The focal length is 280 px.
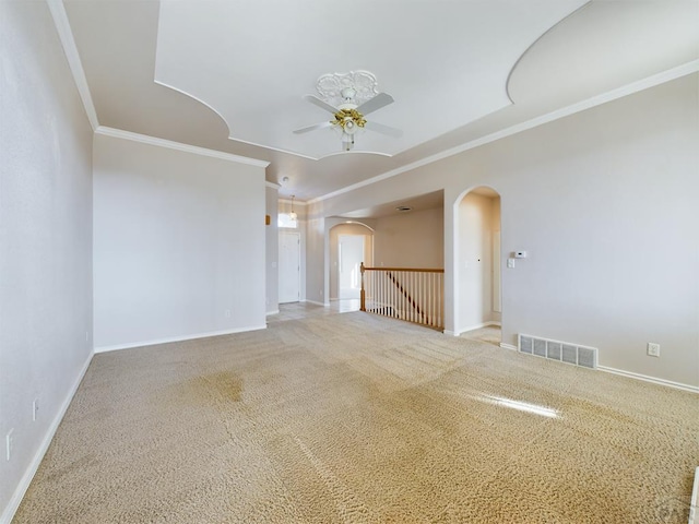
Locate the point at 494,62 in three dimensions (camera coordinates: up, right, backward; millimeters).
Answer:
(1733, 1258, -2453)

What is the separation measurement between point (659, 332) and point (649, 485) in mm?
1863

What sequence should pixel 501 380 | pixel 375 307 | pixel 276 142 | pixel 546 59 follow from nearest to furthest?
pixel 546 59 < pixel 501 380 < pixel 276 142 < pixel 375 307

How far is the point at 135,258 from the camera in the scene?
12.8 feet

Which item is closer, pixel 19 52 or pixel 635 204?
pixel 19 52

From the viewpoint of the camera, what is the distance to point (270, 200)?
6363 mm

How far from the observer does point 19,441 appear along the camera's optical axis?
1.43 metres

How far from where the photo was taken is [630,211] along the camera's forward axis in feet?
9.29

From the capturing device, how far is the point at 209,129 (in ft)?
12.0

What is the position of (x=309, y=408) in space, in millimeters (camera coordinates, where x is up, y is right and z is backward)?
(-1202, -326, -2309)

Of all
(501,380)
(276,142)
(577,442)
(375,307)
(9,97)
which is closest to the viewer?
(9,97)

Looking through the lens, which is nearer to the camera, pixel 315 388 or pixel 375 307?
pixel 315 388

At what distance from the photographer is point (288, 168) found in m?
5.27

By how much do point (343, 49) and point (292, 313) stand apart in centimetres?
527

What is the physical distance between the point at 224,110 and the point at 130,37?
43.5 inches

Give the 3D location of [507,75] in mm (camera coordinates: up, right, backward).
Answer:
(1734, 1469, -2627)

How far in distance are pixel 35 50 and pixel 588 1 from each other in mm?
3502

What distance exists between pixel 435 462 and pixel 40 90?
336cm

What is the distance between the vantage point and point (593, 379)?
9.27 feet

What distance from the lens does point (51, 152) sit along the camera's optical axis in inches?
78.8

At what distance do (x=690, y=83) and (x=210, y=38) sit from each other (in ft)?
13.5

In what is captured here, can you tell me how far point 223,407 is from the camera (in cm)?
234

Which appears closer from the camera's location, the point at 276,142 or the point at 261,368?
the point at 261,368
